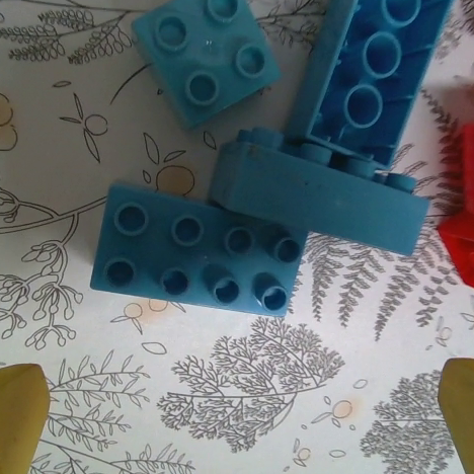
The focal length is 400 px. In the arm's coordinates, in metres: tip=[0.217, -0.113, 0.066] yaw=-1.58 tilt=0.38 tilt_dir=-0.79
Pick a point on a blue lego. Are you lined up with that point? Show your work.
Blue lego: at (206, 47)
Where the gripper would land: (201, 303)
Error right in the picture: about 0.000 m
Error up in the picture: about 0.082 m
Picture right, in the arm's axes = (cos(yaw), sin(yaw)) = (cos(-1.58), sin(-1.58)) = (-0.009, -1.000)
Picture up, in the arm's axes = (-sin(yaw), cos(yaw)) = (1.000, -0.009)
Move = error right * picture right + error up * picture up = 0.000 * (-0.009, -1.000) + 0.082 * (1.000, -0.009) = (0.082, -0.001) m
Target = tip + move = (0.217, -0.113) + (0.082, -0.001) = (0.299, -0.114) m
Length of the move = sqrt(0.082^2 + (-0.001)^2) = 0.082 m
Lined up (within 0.02 m)? 0.082 >= 0.02, so no
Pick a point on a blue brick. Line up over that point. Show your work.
Blue brick: at (169, 248)
Where the gripper would land: (201, 303)
Error right in the picture: about -0.012 m
Error up in the picture: about 0.026 m
Picture right, in the arm's axes = (cos(yaw), sin(yaw)) = (cos(-1.58), sin(-1.58)) = (-0.009, -1.000)
Picture up, in the arm's axes = (-sin(yaw), cos(yaw)) = (1.000, -0.009)
Move = error right * picture right + error up * picture up = -0.012 * (-0.009, -1.000) + 0.026 * (1.000, -0.009) = (0.026, 0.012) m
Target = tip + move = (0.217, -0.113) + (0.026, 0.012) = (0.243, -0.101) m
Length of the move = sqrt(0.026^2 + 0.012^2) = 0.029 m
Lined up to begin with (within 0.02 m)? 0.029 >= 0.02, so no
